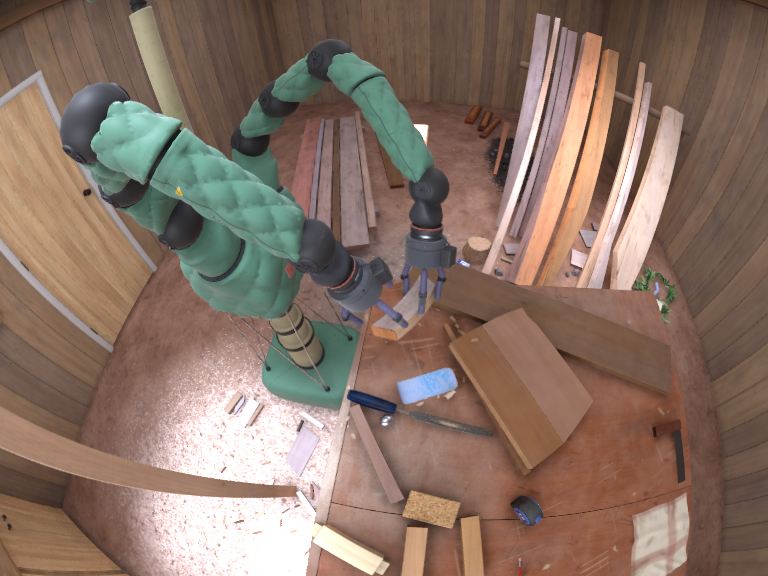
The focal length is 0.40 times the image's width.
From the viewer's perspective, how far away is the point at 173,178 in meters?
0.253

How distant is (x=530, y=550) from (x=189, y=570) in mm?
1771

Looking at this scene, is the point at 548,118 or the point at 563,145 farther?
the point at 548,118

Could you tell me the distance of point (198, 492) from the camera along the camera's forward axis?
22.39 inches

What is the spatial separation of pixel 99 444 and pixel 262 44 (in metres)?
4.876

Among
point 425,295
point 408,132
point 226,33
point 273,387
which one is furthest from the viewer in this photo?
point 226,33

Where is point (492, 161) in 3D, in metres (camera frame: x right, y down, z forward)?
(1.145, -1.335, 2.892)

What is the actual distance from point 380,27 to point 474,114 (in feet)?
6.083

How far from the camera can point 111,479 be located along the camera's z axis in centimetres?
32.0

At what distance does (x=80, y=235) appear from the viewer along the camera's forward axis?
4.631 ft

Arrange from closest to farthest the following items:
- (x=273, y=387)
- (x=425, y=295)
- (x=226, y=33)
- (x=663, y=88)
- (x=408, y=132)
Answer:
(x=408, y=132), (x=425, y=295), (x=273, y=387), (x=663, y=88), (x=226, y=33)

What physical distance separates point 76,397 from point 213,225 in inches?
90.51

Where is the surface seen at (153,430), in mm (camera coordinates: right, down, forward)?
(-1481, 916, 1415)

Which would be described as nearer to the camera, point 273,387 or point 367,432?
point 367,432

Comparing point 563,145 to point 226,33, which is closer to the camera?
point 563,145

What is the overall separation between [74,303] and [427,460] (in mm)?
2505

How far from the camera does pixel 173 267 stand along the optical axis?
7.407 feet

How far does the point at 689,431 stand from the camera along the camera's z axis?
1.127 meters

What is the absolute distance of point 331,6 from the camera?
2941mm

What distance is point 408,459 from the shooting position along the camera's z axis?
23.70 inches

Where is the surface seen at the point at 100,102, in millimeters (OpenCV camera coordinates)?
(-302, -197, 179)

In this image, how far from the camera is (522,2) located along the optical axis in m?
2.469

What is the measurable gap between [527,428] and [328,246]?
565mm
